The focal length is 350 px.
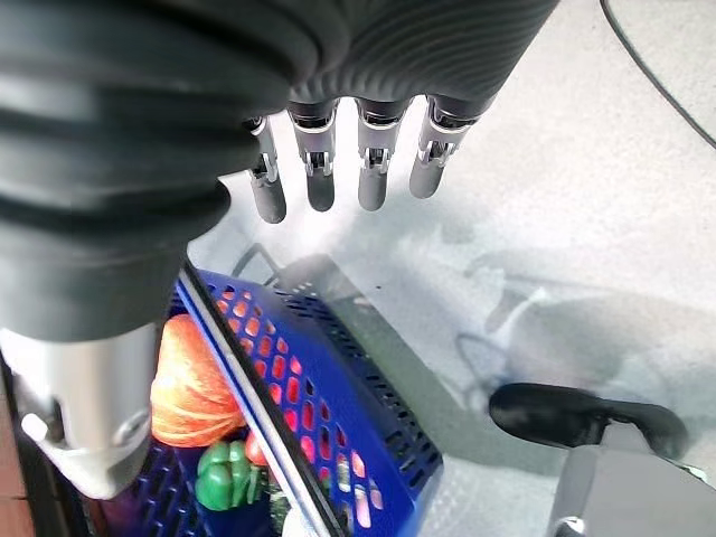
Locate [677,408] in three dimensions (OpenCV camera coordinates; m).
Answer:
(0.409, 0.148, 0.428)

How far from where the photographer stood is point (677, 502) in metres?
0.204

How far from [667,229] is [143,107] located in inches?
23.58

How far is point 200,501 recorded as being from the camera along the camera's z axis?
0.448m

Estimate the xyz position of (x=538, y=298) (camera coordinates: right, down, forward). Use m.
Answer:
(0.284, 0.017, 0.509)

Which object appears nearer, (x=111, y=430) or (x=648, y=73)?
(x=111, y=430)

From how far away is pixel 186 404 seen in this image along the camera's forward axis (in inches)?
15.48

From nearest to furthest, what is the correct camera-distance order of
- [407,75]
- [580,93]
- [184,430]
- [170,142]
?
1. [170,142]
2. [407,75]
3. [184,430]
4. [580,93]

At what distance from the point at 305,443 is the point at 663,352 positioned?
0.457 metres

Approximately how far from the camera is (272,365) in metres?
0.336

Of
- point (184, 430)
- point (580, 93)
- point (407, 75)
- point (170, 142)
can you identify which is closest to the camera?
point (170, 142)

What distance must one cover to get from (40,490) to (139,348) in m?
0.453

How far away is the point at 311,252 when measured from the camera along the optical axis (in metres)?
0.715

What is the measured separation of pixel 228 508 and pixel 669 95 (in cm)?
77.6

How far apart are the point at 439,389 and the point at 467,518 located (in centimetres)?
18.4

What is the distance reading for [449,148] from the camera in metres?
0.145

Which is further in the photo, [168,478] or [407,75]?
[168,478]

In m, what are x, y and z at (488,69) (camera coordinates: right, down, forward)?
(0.035, -0.050, 0.083)

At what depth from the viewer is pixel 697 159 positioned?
17.29 inches

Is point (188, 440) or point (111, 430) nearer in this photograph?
point (111, 430)

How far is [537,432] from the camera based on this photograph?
1.505 feet

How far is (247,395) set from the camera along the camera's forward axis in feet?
0.863

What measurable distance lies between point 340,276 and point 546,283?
33.5cm
